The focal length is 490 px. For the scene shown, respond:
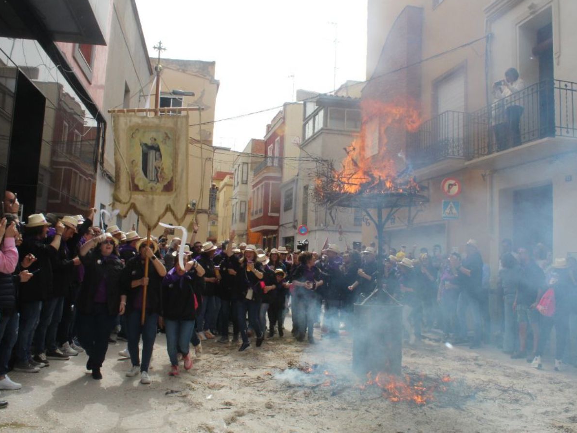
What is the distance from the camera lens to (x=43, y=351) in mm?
7045

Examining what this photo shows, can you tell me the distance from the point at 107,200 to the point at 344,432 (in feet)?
42.9

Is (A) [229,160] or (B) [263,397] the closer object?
(B) [263,397]

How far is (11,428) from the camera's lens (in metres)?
4.66

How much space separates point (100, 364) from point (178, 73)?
92.3ft

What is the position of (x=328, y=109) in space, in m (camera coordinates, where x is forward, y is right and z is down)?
(26.95, 2.19, -5.84)

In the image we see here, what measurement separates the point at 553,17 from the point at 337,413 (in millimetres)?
9619

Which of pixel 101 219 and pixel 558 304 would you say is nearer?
pixel 558 304

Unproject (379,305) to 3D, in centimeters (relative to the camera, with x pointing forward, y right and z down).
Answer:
(683, 126, 124)

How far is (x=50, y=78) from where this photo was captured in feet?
32.8

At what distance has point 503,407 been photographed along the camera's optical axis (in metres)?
5.82

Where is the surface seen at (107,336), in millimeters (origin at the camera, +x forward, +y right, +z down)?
(6586, -2425, 1603)

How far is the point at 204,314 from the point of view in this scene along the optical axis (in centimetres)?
1022

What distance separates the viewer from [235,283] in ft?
30.8

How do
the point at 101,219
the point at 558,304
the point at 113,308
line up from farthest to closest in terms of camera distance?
the point at 101,219
the point at 558,304
the point at 113,308

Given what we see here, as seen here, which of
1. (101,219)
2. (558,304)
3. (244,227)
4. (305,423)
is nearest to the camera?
(305,423)

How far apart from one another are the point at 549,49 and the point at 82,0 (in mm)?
10134

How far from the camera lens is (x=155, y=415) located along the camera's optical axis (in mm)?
5316

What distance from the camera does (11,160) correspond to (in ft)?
31.0

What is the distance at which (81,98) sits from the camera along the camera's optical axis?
12264mm

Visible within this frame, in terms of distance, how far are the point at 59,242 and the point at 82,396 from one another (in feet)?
6.95

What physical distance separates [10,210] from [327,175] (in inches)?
193

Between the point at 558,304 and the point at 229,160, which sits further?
the point at 229,160
